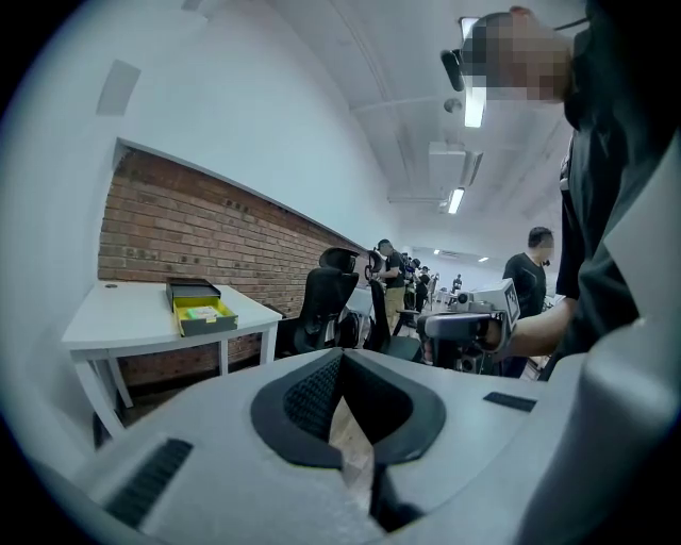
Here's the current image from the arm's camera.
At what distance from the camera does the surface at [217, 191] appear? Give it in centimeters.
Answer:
It's about 84.3 cm away.
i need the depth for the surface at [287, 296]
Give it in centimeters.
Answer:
About 154.3 cm from the camera.
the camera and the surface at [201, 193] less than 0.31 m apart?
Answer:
no
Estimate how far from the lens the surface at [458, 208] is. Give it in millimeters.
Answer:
Estimated at 3474 mm.
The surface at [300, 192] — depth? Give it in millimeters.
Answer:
1315 mm from the camera.
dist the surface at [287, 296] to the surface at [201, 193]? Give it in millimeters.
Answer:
About 1136 mm apart.
